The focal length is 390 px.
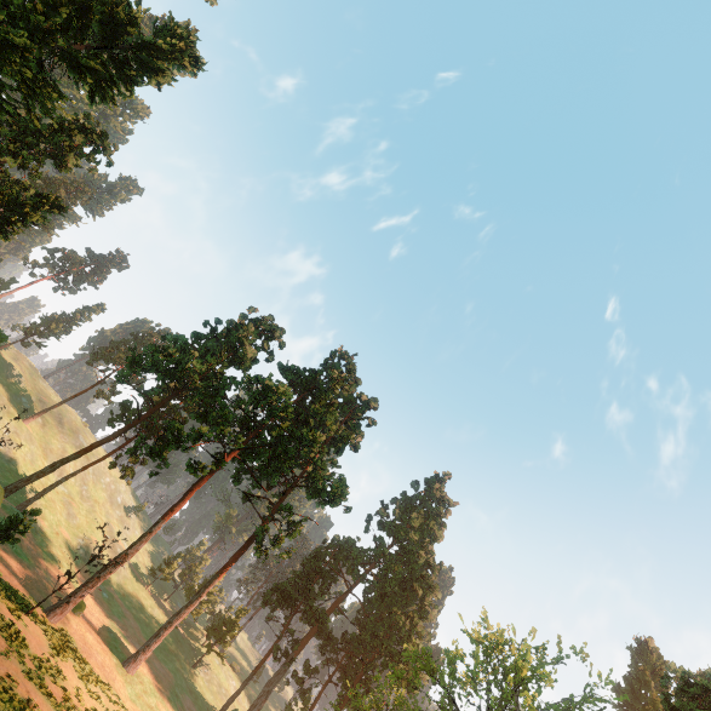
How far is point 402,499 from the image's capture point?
2292 inches

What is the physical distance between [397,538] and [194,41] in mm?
61359

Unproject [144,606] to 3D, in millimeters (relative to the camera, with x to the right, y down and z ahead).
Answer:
(-28033, 33558, 51520)

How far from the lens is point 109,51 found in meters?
34.1

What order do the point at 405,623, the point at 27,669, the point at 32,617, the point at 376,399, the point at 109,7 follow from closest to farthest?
1. the point at 27,669
2. the point at 32,617
3. the point at 109,7
4. the point at 405,623
5. the point at 376,399

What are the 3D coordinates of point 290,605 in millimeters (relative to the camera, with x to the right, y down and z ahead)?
(-7875, 30273, 46133)

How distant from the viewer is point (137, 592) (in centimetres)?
5239

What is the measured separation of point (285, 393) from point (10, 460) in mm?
35311

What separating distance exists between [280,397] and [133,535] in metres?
53.6

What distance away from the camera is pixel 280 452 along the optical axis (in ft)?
133

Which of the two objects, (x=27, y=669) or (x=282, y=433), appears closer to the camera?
(x=27, y=669)

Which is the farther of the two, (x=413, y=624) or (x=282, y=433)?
(x=413, y=624)

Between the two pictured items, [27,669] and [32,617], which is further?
[32,617]

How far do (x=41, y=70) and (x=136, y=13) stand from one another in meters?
8.78

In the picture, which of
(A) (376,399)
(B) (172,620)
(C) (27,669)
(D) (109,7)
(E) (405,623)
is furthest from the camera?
(A) (376,399)

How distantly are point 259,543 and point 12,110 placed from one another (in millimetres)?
40348

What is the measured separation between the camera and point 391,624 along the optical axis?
45.7 meters

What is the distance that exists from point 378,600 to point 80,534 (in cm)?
3908

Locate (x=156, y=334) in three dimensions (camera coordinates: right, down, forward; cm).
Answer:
(-3362, -326, 6706)

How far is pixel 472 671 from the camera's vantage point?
2934 cm

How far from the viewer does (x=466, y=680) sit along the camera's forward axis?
3611 centimetres

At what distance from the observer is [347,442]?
49467 millimetres

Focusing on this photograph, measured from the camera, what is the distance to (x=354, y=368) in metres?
50.4
